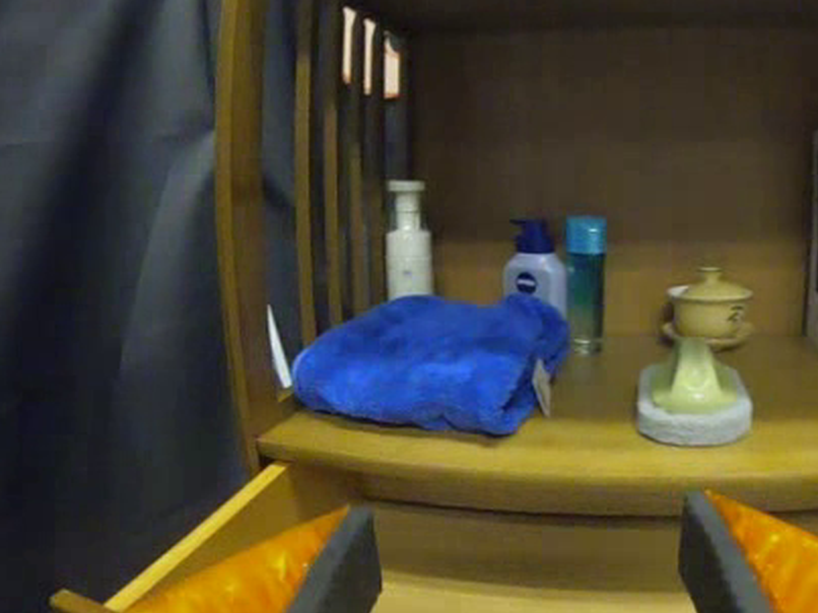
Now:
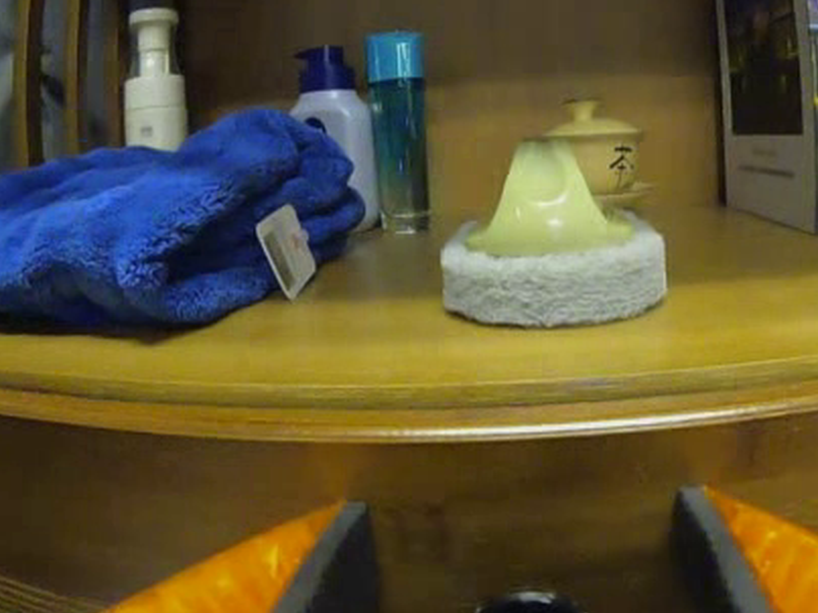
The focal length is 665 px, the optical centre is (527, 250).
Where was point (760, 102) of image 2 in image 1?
out of view
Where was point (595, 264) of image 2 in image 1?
[716, 420]
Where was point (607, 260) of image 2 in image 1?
[722, 418]
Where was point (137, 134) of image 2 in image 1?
[400, 275]
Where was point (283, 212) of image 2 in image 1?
[538, 364]
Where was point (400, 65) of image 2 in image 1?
[591, 244]
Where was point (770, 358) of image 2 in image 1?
[791, 471]
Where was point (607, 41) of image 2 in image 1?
[733, 212]
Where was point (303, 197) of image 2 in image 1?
[546, 350]
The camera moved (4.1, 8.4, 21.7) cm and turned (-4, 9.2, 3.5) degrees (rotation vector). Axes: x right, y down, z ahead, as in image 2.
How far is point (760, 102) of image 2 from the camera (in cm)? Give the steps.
Match in image 1: out of view, so can't triangulate
Depth by eye ≈ 41.2 cm
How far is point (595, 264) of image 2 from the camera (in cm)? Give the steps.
Match in image 1: (716, 420)
Lens distortion: too large to triangulate
Depth by eye ≈ 20.5 cm
